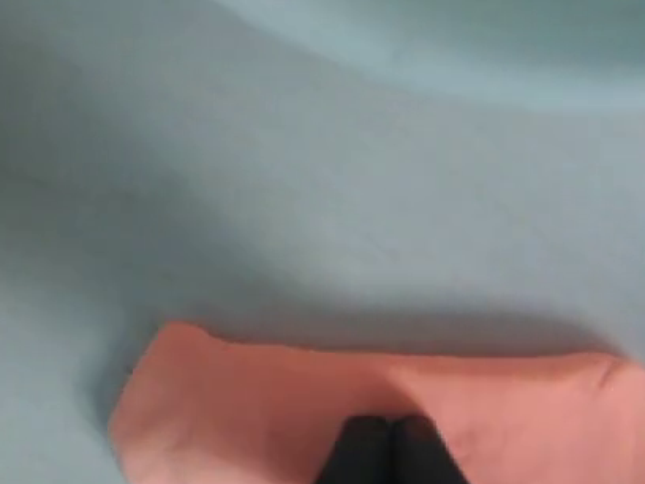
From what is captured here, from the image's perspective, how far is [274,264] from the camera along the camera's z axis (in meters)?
0.132

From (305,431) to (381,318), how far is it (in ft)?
0.072

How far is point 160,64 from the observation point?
13.0 cm

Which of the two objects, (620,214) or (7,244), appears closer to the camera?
(620,214)

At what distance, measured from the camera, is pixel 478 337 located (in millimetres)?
126

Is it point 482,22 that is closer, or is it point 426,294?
point 482,22

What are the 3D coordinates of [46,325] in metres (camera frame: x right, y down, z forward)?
(-0.049, 0.015, 0.143)

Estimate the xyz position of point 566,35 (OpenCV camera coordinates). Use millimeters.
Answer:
(22, -19, 70)

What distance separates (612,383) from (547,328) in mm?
13

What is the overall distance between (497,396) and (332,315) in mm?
30

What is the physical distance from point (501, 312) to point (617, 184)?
2.7 cm

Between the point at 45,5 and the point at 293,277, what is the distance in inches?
2.34

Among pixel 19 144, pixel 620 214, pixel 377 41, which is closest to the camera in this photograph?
pixel 377 41

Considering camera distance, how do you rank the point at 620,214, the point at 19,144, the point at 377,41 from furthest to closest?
the point at 19,144 → the point at 620,214 → the point at 377,41

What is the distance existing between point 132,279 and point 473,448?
64 millimetres

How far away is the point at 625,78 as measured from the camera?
2.54 inches

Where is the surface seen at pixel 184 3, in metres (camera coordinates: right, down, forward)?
(-0.022, -0.038, 0.127)

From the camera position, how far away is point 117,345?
14.1 cm

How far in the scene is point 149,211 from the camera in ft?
0.442

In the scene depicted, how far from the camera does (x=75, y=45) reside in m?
0.132

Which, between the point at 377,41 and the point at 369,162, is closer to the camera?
the point at 377,41

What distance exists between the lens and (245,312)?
0.440ft

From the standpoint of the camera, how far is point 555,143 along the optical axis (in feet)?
0.386
